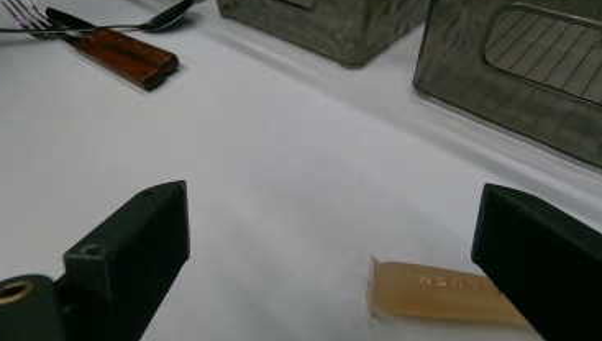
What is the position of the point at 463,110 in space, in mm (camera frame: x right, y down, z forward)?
(92, -34, 203)

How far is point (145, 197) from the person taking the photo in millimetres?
81

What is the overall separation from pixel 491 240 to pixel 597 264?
0.028 m

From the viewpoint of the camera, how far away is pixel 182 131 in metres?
0.206

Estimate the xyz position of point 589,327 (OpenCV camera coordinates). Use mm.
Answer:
(51, 28, 63)

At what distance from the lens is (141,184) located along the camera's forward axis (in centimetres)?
18.1

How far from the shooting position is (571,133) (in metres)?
0.169

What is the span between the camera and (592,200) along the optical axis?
0.160 m

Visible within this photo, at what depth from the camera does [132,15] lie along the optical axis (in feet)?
1.041

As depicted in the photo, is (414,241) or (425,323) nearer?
(425,323)

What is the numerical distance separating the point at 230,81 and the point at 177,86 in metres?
0.036

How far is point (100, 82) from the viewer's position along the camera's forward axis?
0.246 meters

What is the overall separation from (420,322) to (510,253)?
59mm

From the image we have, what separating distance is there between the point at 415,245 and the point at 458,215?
0.084ft

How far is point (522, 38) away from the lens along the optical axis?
24.7 centimetres

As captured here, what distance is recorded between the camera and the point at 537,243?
7.5cm

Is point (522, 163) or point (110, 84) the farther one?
point (110, 84)

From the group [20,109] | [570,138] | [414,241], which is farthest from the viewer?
[20,109]

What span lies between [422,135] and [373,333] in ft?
0.359

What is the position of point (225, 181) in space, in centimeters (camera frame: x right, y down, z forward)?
(-3.8, 0.5, 17.9)

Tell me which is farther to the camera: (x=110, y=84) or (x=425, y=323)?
(x=110, y=84)

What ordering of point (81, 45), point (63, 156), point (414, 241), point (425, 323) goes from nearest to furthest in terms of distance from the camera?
1. point (425, 323)
2. point (414, 241)
3. point (63, 156)
4. point (81, 45)

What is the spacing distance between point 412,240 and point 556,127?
9.3cm
